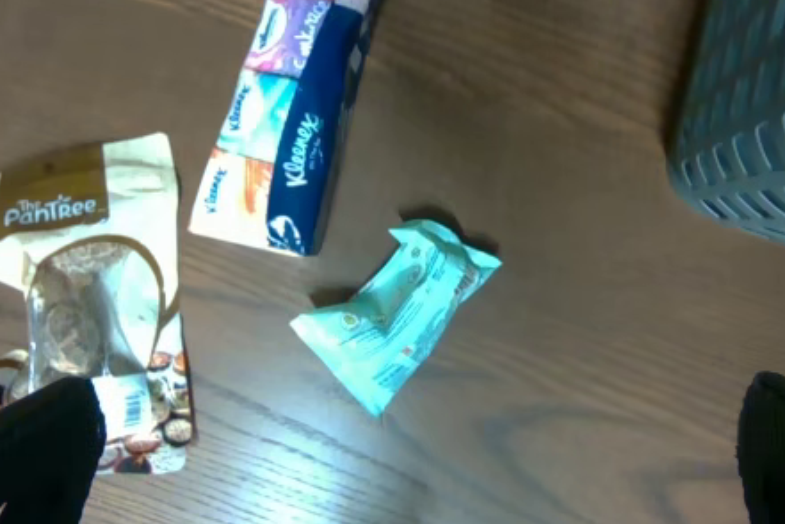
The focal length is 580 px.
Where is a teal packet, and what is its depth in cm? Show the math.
Pixel: (372, 334)
Edge pixels: (332, 371), (461, 243)
Size in pixels = sqrt((461 - 332)**2 + (371 - 243)**2) = 182 px
Actual size ~ 11.4 cm
Depth = focal length * actual size / size in pixels = 580 * 11.4 / 182 = 36.3 cm
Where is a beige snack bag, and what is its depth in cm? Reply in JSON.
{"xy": [63, 225], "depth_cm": 36.4}
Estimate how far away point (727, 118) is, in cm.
29.7
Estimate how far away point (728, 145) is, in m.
0.291
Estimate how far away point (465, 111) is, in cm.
40.8
